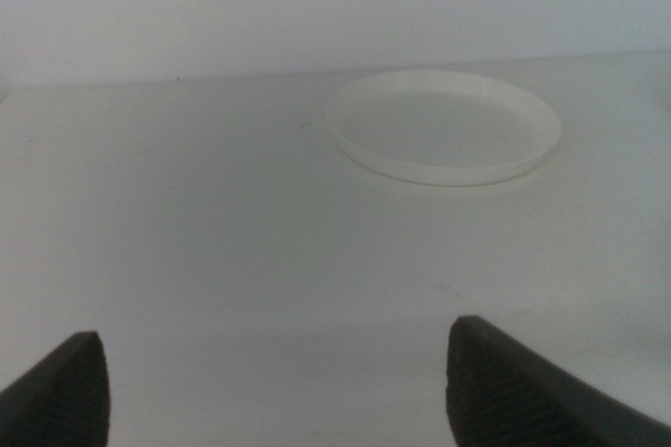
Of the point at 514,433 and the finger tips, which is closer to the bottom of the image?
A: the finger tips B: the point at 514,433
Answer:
B
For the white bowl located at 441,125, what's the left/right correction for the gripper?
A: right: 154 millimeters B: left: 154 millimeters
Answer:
A
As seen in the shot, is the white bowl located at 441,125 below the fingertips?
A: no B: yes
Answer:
A
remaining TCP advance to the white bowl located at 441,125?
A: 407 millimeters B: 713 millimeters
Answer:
A
